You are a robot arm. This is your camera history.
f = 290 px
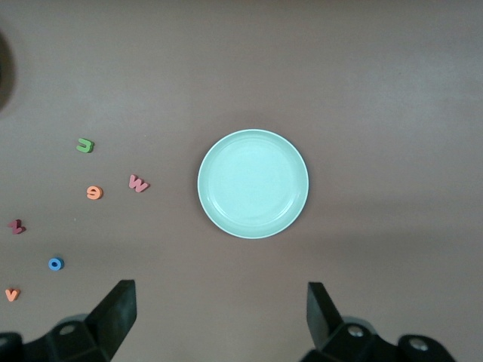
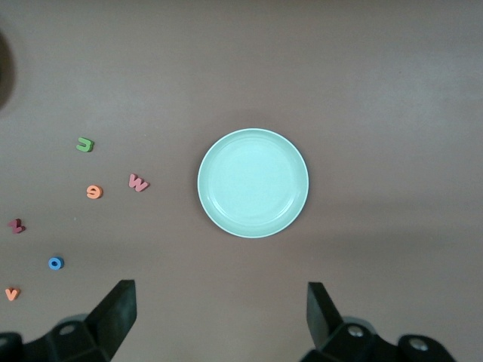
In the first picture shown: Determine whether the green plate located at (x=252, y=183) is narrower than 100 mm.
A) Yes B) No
B) No
